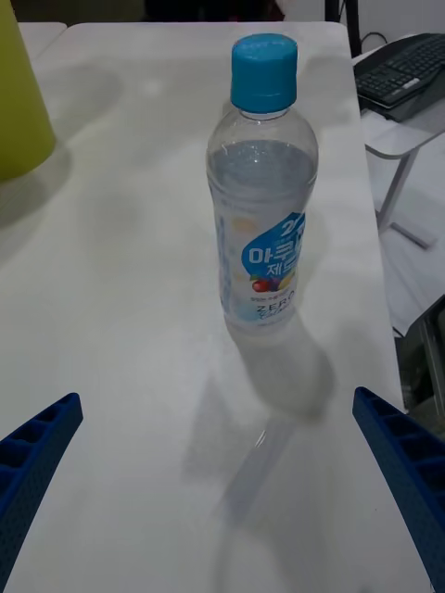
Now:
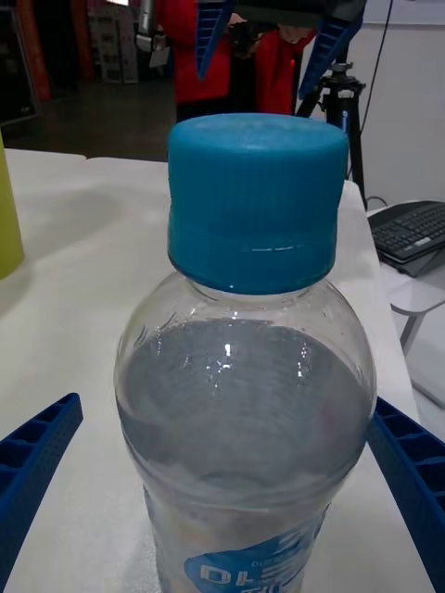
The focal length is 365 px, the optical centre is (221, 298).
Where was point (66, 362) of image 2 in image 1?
[124, 213]
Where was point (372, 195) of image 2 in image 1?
[371, 31]
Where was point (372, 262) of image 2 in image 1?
[353, 109]
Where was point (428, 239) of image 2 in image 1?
[417, 80]
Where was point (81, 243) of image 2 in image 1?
[98, 120]
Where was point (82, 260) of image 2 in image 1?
[106, 135]
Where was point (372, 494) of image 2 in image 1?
[341, 265]
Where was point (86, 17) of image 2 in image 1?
out of view
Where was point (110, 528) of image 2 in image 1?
[185, 296]
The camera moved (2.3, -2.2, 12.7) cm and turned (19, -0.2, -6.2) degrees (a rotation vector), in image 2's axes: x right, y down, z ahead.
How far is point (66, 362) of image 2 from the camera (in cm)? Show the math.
Same point in image 1: (124, 213)
Lens distortion: small
With the camera's turn undone = (124, 213) rotated by (-19, 0.2, 6.2) degrees = (131, 326)
Disparity in x = 131 − 66 = 65 px
Pixels from centre = 131 − 221 = -90 px
Depth = (focal length × move right − pixels from centre × move ahead) ÷ disparity = (365 × 2.3 − (-90) × 12.7) ÷ 65 = (839.5 − (-1143)) ÷ 65 = 1982.5 ÷ 65 = 30.5 cm
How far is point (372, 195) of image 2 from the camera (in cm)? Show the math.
Same point in image 1: (371, 31)
Lens distortion: small
With the camera's turn undone = (371, 31) rotated by (-19, 0.2, 6.2) degrees = (368, 199)
Disparity in x = 368 − 372 = -4 px, too small to triangulate
Estimated depth ≈ 243.0 cm
